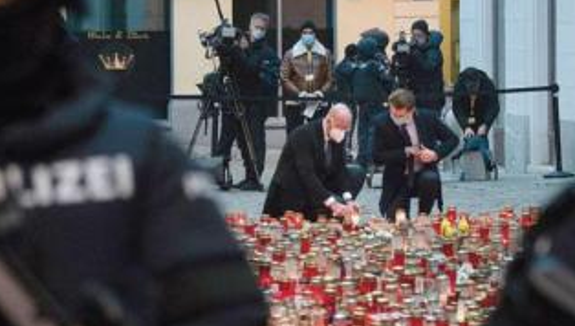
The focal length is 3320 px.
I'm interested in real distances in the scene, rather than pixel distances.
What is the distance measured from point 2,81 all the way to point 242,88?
102ft

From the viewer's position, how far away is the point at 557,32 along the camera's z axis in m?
38.9

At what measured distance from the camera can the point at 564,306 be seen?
4234mm

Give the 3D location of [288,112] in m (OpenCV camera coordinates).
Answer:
(0.01, -0.56, 37.02)

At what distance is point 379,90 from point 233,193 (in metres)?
4.38

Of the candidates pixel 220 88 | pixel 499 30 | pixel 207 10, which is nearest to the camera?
pixel 220 88

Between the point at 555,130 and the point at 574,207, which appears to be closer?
the point at 574,207

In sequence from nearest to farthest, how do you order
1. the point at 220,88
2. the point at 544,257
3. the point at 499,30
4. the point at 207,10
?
the point at 544,257 → the point at 220,88 → the point at 499,30 → the point at 207,10

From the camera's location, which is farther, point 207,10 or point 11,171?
point 207,10

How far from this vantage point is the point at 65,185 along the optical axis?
4.51 m

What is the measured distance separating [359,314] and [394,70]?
23.0 meters

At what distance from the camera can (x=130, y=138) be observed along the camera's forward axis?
15.0 feet

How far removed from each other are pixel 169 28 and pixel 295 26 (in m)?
2.30

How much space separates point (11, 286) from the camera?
4.31m

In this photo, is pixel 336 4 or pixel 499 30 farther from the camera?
pixel 336 4

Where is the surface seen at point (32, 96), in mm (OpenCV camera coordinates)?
(-349, -91, 4545)

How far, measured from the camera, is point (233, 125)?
3425cm

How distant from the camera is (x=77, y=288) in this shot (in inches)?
176

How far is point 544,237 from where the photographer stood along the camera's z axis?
4505mm

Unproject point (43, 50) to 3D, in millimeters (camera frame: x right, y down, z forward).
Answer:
(-333, -153, 4530)

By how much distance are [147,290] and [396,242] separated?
44.8 feet

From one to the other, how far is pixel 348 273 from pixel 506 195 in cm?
1552

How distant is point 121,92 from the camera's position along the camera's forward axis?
45.9 m
